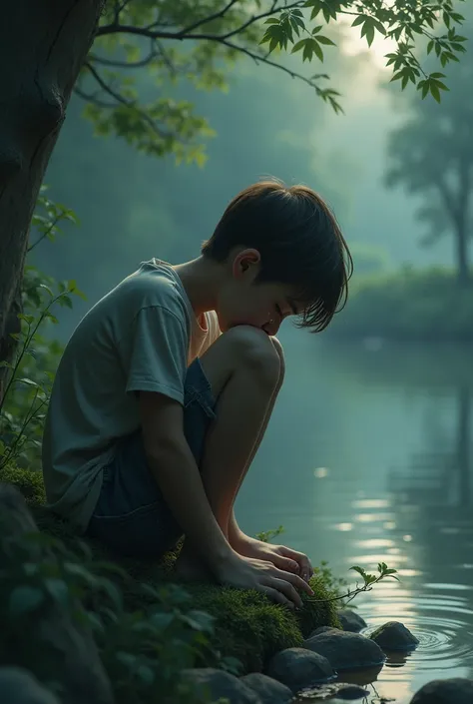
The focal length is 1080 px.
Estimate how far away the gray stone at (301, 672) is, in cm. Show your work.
Edge pixels: (268, 670), (333, 670)
Actual size ≈ 15.7 cm
Size in pixels = 333 - 268 = 65 px
Depth = focal length · actual size / size in pixels = 1080 · 15.7 / 65 = 260.9 cm
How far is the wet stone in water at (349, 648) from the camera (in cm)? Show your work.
Edge pixels: (304, 647), (380, 647)
Actual size ≈ 19.5 cm
Size in pixels = 380 - 304 = 76 px
Depth = focal length · actual size / size in pixels = 1080 · 19.5 / 76 = 277.1 cm
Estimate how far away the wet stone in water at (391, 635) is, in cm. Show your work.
Edge pixels: (369, 637), (416, 637)
Actual size ≈ 13.0 cm
Size in pixels = 416 - 369 = 47 px
Depth = focal length · actual size / size in pixels = 1080 · 13.0 / 47 = 298.7 cm
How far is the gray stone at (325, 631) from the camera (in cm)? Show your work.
Edge pixels: (309, 636), (341, 630)
Actual size ≈ 8.9 cm
Size in pixels = √((341 - 309)² + (636 - 630)²) = 33 px
Depth = focal length · actual size / size in pixels = 1080 · 8.9 / 33 = 291.3 cm
